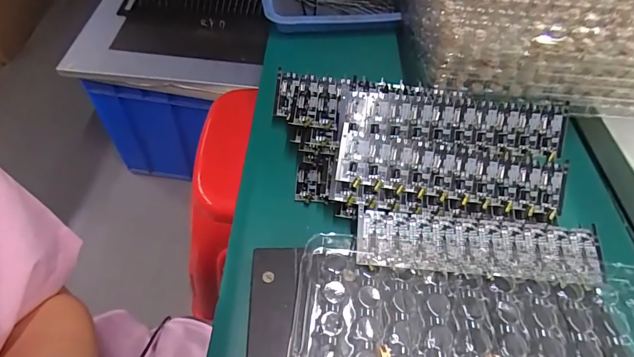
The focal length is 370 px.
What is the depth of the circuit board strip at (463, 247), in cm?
25.1
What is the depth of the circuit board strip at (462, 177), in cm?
27.1
